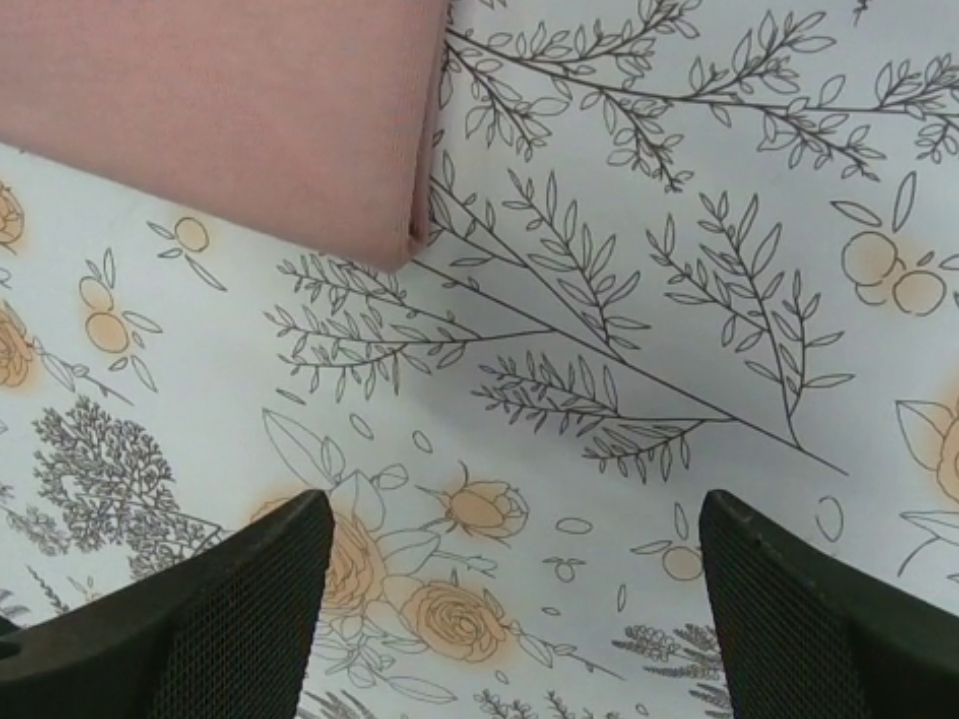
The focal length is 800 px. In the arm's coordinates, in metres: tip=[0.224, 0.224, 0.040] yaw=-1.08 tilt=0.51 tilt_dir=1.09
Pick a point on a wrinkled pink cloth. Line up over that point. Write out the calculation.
Wrinkled pink cloth: at (228, 61)
Going straight down, the gripper lands at: (554, 439)
Gap right in the picture ≈ -0.067 m
Gap up in the picture ≈ 0.076 m
Picture right, in the arm's axes = (cos(yaw), sin(yaw)) = (cos(-1.08), sin(-1.08)) = (0.471, -0.882)
Picture up, in the arm's axes = (-sin(yaw), cos(yaw)) = (0.882, 0.471)
Move = gap right · picture right + gap up · picture up = -0.067 · (0.471, -0.882) + 0.076 · (0.882, 0.471) = (0.035, 0.095) m
New position = tip + move = (0.224, 0.224) + (0.035, 0.095) = (0.259, 0.319) m
Distance to move = √(0.035² + 0.095²) = 0.101 m
Lined up to begin with (within 0.02 m)? 0.101 ≥ 0.02, so no
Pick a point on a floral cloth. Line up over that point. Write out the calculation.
Floral cloth: at (801, 187)
Going straight down, the gripper lands at: (554, 439)
Gap right in the picture ≈ 0.043 m
Gap up in the picture ≈ 0.057 m
Picture right, in the arm's axes = (cos(yaw), sin(yaw)) = (cos(-1.08), sin(-1.08)) = (0.471, -0.882)
Picture up, in the arm's axes = (-sin(yaw), cos(yaw)) = (0.882, 0.471)
Move = gap right · picture right + gap up · picture up = 0.043 · (0.471, -0.882) + 0.057 · (0.882, 0.471) = (0.071, -0.011) m
New position = tip + move = (0.224, 0.224) + (0.071, -0.011) = (0.295, 0.213) m
Distance to move = √(0.071² + (-0.011)²) = 0.072 m
Lined up to begin with (within 0.02 m)? 0.072 ≥ 0.02, so no
